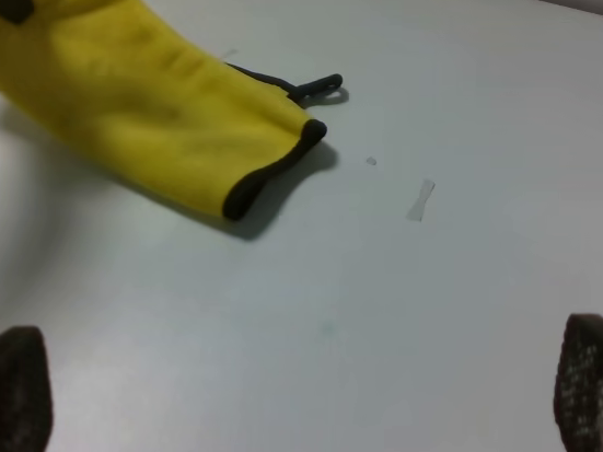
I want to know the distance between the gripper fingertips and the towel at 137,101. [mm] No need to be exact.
~405 mm

